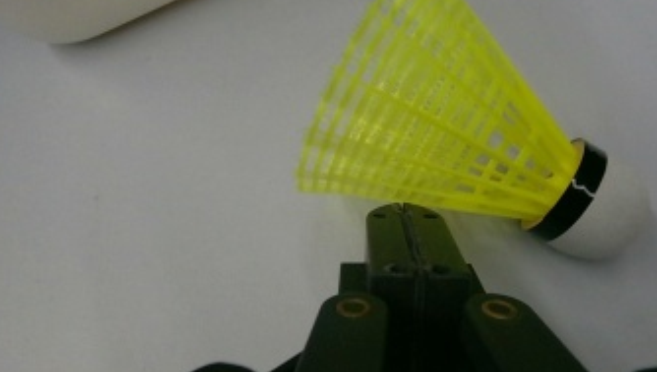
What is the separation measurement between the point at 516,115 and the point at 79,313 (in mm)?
140

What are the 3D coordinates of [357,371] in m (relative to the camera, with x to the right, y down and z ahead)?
(0.004, 0.024, 0.054)

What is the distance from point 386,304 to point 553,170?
4.6 cm

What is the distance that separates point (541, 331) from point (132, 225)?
13.1cm

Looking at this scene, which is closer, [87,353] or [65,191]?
[87,353]

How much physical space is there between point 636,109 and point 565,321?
0.069m

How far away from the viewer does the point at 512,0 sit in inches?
5.87

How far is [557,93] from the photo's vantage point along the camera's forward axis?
13.1cm

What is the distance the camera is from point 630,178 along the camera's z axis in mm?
99

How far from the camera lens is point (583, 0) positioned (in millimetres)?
143

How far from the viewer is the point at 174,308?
0.132 m

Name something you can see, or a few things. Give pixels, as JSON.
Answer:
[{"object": "shuttlecock", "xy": [453, 136]}]

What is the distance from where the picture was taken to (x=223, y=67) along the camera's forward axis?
0.166m

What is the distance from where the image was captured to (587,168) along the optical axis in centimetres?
9.0

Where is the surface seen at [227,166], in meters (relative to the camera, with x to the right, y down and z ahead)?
(-0.034, -0.006, 0.148)

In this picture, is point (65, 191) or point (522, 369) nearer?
point (522, 369)

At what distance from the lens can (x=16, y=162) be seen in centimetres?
17.1

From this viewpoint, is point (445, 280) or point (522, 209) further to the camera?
point (522, 209)
